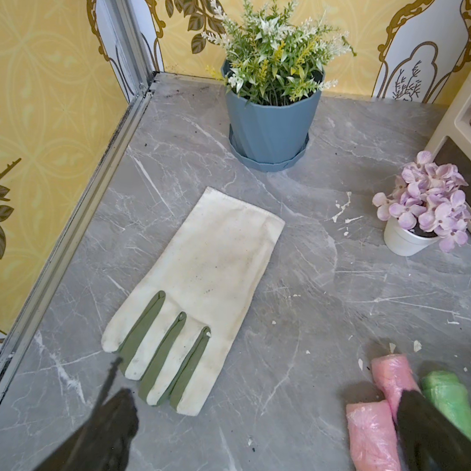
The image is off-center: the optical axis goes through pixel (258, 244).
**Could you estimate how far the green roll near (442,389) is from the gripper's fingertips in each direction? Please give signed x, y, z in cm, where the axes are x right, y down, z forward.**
(17.9, 8.9, 19.8)

